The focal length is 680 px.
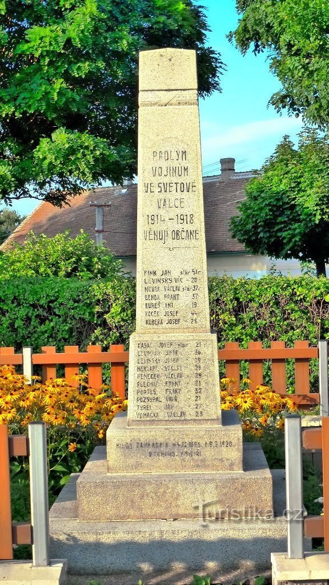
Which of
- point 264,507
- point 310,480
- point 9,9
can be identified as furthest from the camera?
point 9,9

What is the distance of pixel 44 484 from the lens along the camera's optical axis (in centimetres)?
344

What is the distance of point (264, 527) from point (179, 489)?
575 mm

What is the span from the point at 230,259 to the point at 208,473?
28.4 meters

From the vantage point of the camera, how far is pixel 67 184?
19.1 m

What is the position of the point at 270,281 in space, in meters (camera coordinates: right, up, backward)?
(1.40, 0.14, -8.97)

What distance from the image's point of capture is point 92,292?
29.4 ft

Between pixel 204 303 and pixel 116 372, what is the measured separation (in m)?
3.13

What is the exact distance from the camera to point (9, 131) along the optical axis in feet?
61.3

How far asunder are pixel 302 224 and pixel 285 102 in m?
4.63

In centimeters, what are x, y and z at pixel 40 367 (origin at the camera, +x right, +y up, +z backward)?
(-158, -95, -872)

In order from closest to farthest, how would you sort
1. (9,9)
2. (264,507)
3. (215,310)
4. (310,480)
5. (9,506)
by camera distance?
(9,506)
(264,507)
(310,480)
(215,310)
(9,9)

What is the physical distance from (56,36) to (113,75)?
2.08 metres

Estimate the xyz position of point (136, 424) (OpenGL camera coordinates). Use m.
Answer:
(-0.19, -0.90, -4.67)

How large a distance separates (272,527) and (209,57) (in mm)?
20678

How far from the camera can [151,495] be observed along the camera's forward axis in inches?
171

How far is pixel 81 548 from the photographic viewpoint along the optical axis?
4.16 meters

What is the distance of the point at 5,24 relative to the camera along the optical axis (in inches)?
685

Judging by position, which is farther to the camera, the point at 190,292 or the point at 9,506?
the point at 190,292

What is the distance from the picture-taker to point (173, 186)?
475 cm

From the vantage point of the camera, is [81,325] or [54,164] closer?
[81,325]

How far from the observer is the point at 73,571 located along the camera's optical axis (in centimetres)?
418

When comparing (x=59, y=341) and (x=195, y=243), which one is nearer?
(x=195, y=243)
